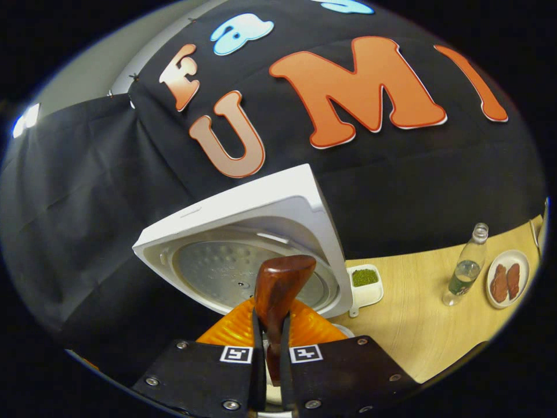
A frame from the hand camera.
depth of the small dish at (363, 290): 39.1cm
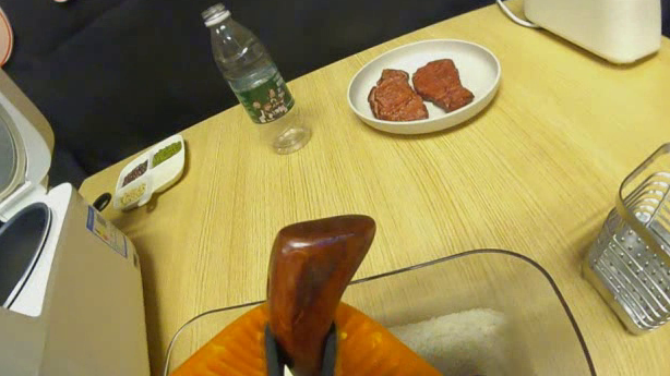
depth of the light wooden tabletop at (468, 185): 30.2cm
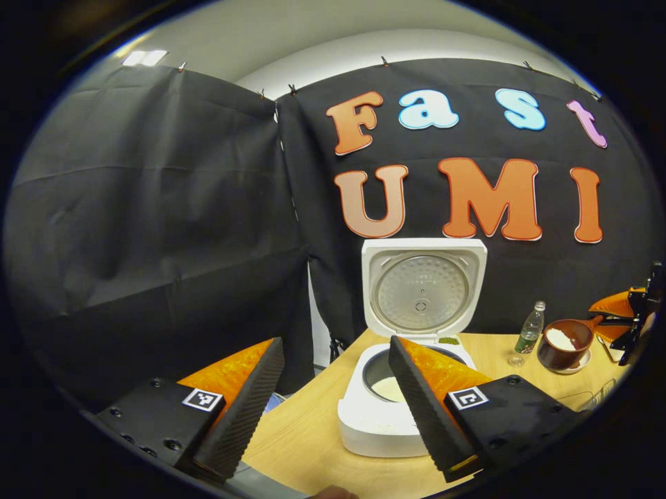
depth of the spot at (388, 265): 41.0cm
